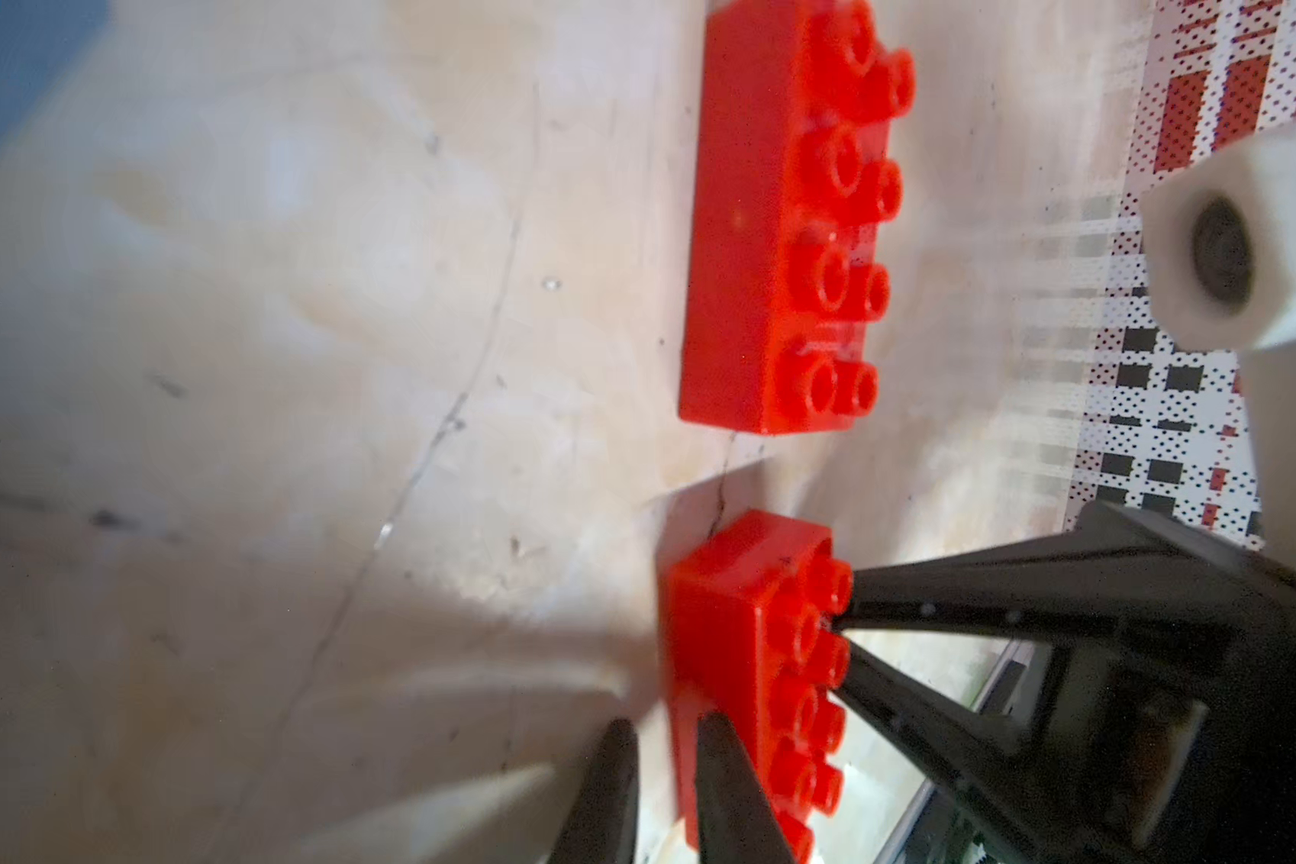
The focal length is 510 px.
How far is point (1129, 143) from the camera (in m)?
0.413
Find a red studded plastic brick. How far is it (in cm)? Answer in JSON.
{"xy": [754, 596], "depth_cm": 8.6}
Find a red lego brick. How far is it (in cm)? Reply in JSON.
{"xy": [804, 87], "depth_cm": 7.4}
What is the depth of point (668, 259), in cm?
8.4
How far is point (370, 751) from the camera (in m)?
0.063
